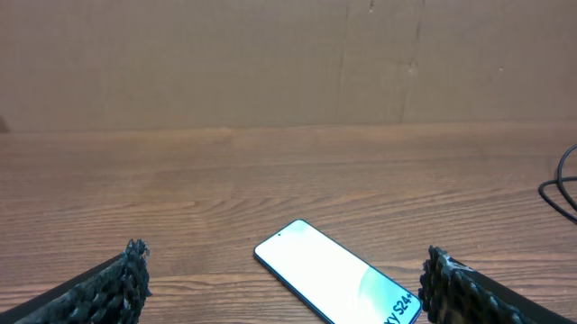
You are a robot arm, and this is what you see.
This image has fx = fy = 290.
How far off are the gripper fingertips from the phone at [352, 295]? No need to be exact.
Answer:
20 cm
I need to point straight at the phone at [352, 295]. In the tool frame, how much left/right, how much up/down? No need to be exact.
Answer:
right: 6 cm, down: 15 cm
